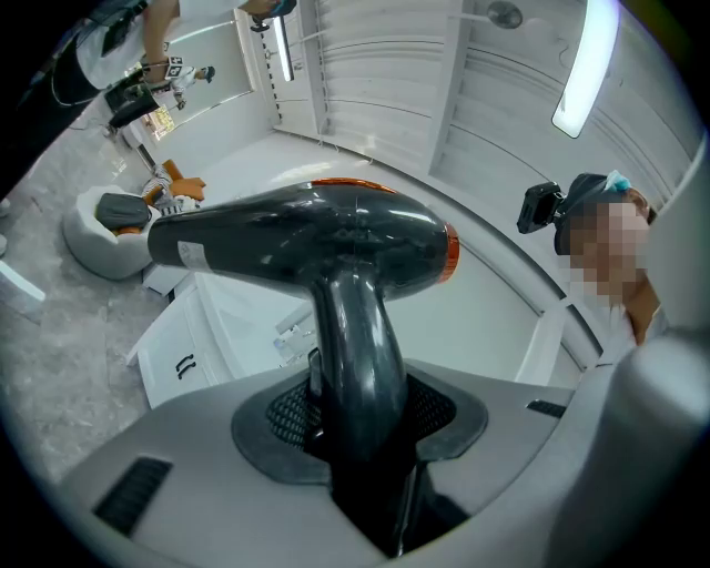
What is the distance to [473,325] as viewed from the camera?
1.133 m

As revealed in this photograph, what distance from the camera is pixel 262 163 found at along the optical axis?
211.8 cm

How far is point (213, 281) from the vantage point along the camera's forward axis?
26.46 inches

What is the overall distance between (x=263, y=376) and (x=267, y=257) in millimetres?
67

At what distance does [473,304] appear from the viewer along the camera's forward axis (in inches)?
47.76

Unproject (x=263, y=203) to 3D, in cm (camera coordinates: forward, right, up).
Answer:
(9.3, -5.8, 4.9)

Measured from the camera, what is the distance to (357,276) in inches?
3.60

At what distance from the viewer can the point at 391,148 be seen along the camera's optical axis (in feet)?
5.670

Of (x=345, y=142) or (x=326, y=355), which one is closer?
(x=326, y=355)

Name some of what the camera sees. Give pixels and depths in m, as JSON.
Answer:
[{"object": "hair dryer", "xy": [311, 239], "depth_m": 0.090}]

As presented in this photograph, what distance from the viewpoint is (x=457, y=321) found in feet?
3.791

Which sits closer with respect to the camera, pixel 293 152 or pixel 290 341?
pixel 290 341

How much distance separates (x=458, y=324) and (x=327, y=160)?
8.088 feet

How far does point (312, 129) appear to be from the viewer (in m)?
2.216

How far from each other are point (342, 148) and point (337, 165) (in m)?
0.565

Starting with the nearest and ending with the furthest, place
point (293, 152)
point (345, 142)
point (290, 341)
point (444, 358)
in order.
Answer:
1. point (290, 341)
2. point (444, 358)
3. point (345, 142)
4. point (293, 152)

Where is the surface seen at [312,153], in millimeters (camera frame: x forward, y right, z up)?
(2150, -651, 1925)

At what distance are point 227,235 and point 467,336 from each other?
1.442 m
